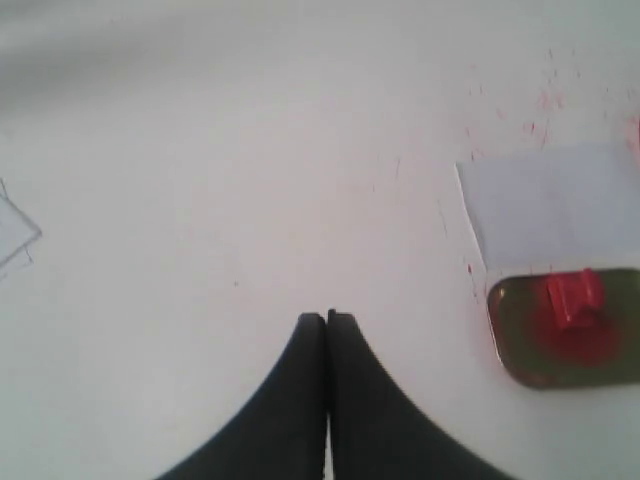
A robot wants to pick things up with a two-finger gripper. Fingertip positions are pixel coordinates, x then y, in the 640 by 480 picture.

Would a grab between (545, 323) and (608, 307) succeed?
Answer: Yes

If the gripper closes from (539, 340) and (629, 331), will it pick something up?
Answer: No

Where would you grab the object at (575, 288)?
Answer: [[526, 301], [612, 291]]

